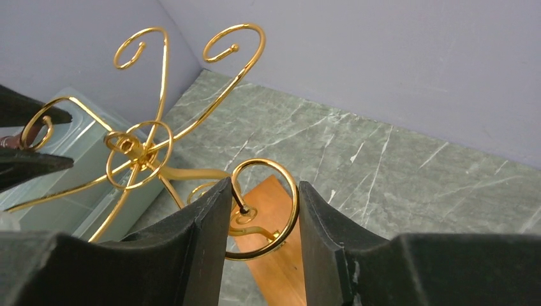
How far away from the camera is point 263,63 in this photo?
0.597m

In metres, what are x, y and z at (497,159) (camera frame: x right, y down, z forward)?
(0.337, 0.012, 0.416)

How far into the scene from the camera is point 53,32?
1.719ft

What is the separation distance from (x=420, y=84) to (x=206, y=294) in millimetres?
414

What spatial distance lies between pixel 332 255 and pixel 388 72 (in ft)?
1.380

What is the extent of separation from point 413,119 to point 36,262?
0.509 meters

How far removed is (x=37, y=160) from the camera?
0.729 ft

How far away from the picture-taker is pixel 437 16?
1.017 ft

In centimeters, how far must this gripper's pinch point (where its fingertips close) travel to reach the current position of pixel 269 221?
33.1

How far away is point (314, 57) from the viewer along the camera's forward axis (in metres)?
0.487

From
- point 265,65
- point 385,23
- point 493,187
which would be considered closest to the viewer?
point 385,23

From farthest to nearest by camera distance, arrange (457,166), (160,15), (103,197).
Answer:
(160,15) > (103,197) > (457,166)

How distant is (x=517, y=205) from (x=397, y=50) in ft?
0.891

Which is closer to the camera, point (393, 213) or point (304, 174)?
point (393, 213)

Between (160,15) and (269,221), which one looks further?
(160,15)

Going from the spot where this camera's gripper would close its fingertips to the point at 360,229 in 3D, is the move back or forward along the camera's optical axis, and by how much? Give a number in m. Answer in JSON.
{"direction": "back", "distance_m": 0.067}

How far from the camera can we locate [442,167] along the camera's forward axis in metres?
0.436

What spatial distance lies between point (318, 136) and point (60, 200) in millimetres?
458

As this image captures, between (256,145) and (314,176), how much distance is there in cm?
15.0

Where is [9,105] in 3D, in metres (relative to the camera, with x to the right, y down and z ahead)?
(-0.225, -0.039, 0.233)

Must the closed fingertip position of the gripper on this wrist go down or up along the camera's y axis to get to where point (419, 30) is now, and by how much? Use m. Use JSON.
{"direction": "up", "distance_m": 0.167}

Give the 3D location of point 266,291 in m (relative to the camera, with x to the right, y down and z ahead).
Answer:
(-0.014, 0.210, 0.413)

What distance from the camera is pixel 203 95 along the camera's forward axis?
726mm

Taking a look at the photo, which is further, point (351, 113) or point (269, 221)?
point (351, 113)

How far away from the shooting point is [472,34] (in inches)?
11.95

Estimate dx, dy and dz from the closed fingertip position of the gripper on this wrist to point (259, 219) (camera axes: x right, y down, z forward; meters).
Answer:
(-0.021, 0.097, 0.324)

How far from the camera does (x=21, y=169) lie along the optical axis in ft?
0.727
